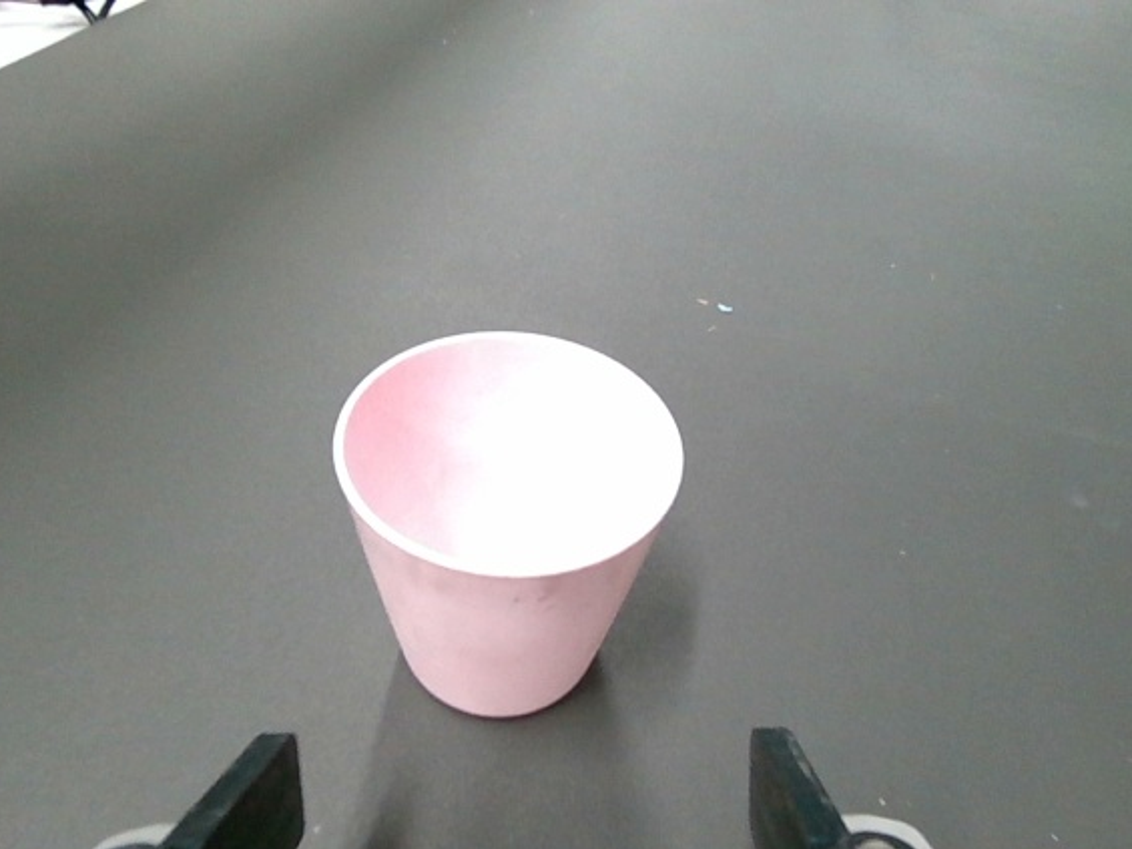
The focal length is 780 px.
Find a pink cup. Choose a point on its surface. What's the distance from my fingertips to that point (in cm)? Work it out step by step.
Where the fingertips would meet: pixel (529, 784), depth ≈ 16.4 cm
Pink cup: pixel (512, 462), depth ≈ 21.6 cm
Forward = object depth - fingertip depth = 21.6 - 16.4 = 5.2 cm
Right of the fingertips ≈ -0.8 cm
Down from the fingertips ≈ -7.0 cm
Total distance = √(forward² + right² + down²) = √(5.2² + (-0.8)² + (-7.0)²) = 8.8 cm
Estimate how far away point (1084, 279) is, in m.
0.414
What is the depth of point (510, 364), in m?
0.199
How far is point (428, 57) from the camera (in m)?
0.524
